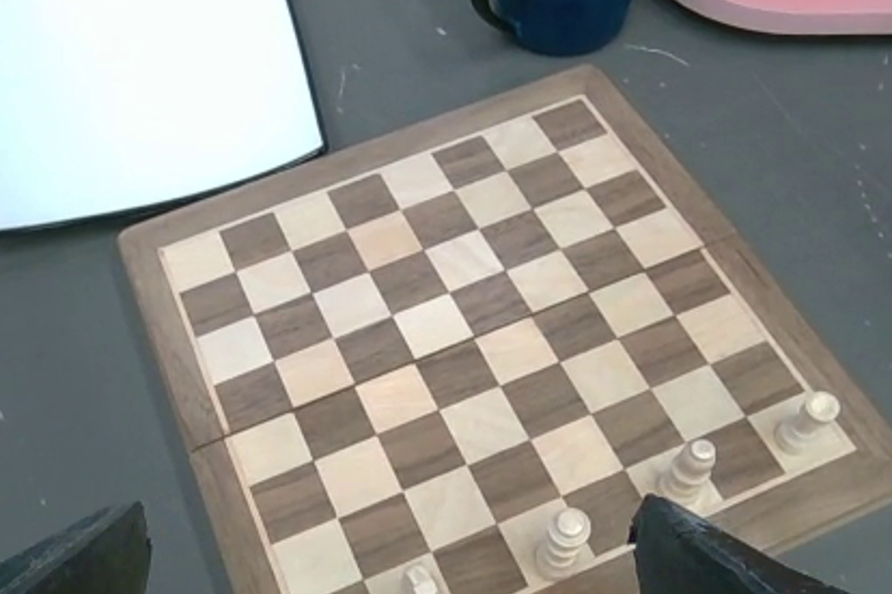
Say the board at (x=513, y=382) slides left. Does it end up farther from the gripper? Nope
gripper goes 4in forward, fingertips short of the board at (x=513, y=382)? Yep
